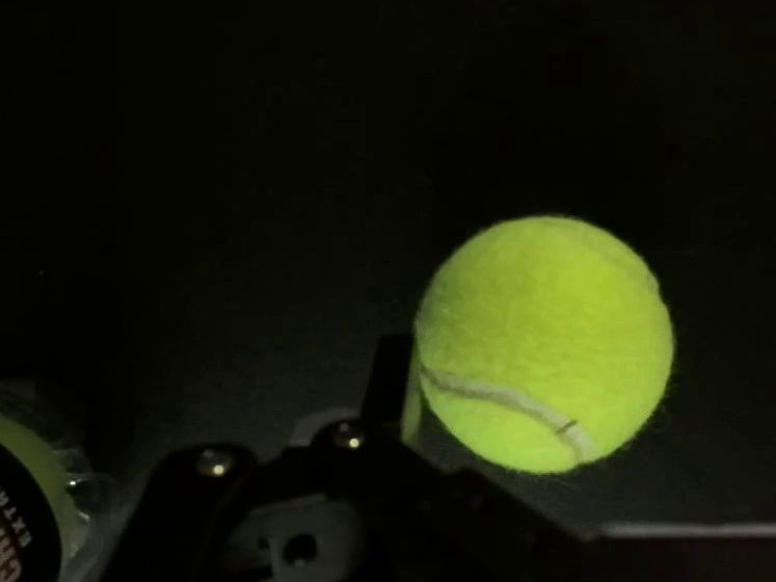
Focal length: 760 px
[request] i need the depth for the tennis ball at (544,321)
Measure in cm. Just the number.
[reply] 18
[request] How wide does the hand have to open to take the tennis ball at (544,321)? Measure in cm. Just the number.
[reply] 7
